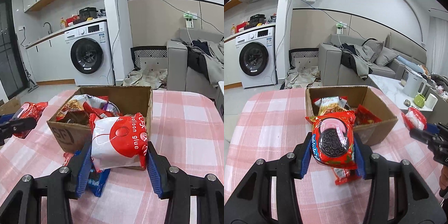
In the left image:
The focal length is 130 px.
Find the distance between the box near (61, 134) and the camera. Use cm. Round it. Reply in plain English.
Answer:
The depth of the box near (61, 134) is 27 centimetres.
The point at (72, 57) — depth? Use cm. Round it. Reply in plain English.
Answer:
The z-distance from the camera to the point at (72, 57) is 179 centimetres.
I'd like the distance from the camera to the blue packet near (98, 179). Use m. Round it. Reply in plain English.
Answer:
Along the camera's viewing axis, the blue packet near (98, 179) is 0.23 metres out.
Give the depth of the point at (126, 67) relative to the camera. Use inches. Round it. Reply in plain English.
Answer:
The point at (126, 67) lies at roughly 73 inches from the camera.
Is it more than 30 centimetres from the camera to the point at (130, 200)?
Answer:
no
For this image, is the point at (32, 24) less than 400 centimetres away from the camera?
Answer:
yes
